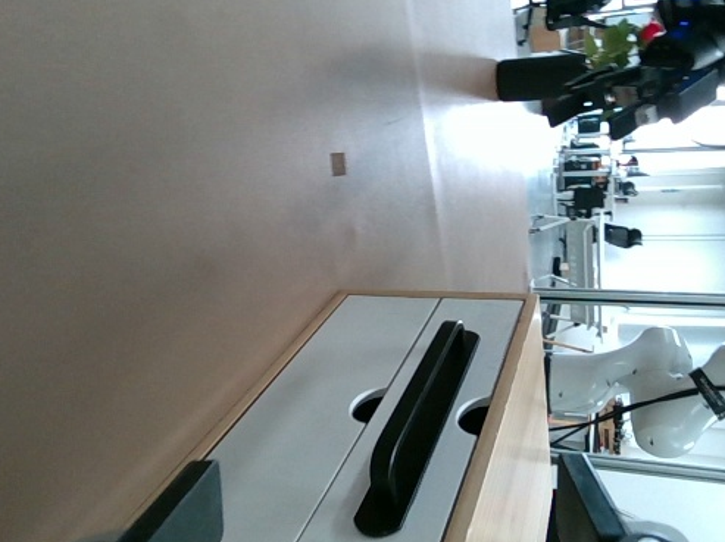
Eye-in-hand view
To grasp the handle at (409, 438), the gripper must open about 1.4 inches.
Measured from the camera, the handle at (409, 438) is 14.2 inches away.
